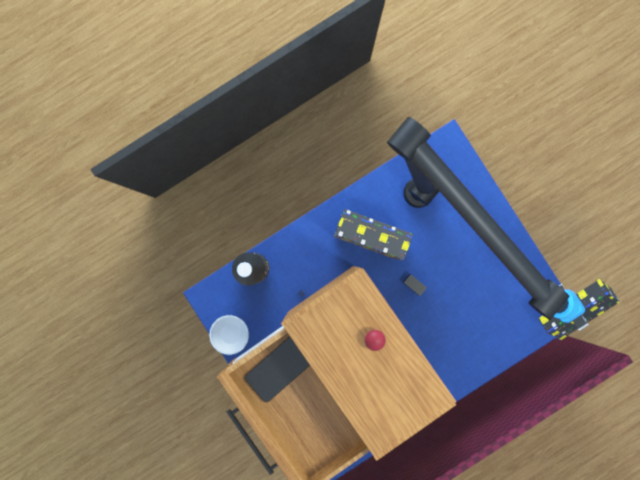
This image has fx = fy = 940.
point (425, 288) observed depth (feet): 7.5
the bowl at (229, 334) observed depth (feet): 7.6
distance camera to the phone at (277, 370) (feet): 6.6
